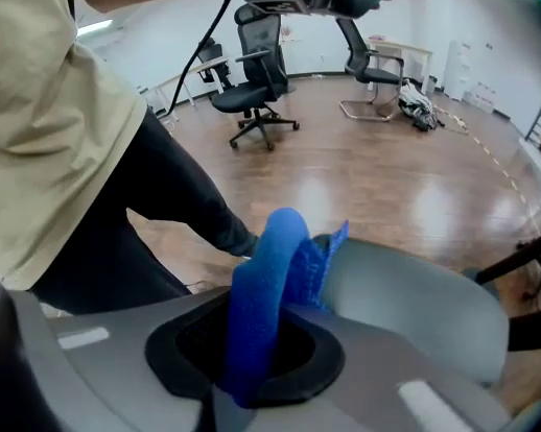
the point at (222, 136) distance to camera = 154.7 cm.
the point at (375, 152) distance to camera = 106.3 cm.
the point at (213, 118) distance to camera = 190.9 cm.
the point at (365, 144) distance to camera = 112.7 cm.
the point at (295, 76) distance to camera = 243.2 cm.
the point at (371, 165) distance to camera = 100.4 cm.
